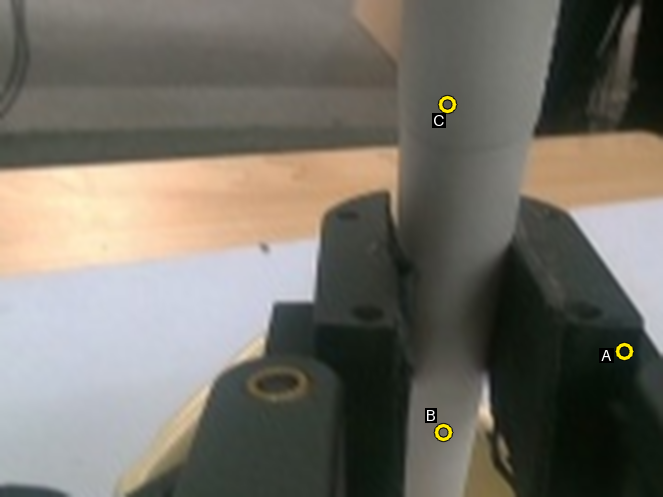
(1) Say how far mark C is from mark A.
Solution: 3.1cm
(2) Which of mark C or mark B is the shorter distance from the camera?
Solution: mark C
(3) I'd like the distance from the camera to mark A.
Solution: 7.9cm
